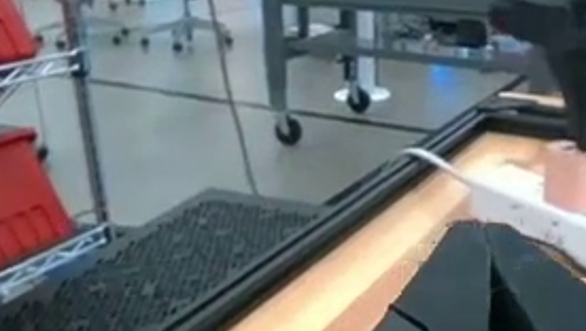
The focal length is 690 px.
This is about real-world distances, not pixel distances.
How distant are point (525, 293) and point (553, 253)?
46.5 cm

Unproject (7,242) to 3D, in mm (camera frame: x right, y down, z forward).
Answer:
(-464, 127, 1254)

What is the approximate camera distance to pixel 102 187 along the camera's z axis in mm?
1336

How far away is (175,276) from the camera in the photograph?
82.0 cm

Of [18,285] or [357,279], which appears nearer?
[357,279]

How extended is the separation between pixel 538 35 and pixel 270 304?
0.25 meters

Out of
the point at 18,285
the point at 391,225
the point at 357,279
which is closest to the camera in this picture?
the point at 357,279

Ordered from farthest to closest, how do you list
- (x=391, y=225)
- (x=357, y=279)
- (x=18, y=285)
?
(x=18, y=285)
(x=391, y=225)
(x=357, y=279)

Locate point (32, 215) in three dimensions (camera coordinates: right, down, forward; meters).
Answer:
(-0.438, 0.084, 1.292)

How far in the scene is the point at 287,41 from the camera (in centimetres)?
294.9

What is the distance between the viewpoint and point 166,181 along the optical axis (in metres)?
2.61

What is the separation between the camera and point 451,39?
3143mm

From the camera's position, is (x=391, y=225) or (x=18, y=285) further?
(x=18, y=285)

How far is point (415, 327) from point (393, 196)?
1.838 feet

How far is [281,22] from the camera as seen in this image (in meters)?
2.86

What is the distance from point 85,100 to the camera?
50.01 inches

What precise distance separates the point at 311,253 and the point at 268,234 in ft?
1.24

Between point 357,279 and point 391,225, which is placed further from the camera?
point 391,225

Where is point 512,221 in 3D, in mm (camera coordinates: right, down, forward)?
(180, 46, 544)

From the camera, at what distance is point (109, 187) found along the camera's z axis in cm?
261.0

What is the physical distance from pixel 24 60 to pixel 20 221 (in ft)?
0.91

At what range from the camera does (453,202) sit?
0.61 metres

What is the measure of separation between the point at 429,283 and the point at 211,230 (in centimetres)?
85.8
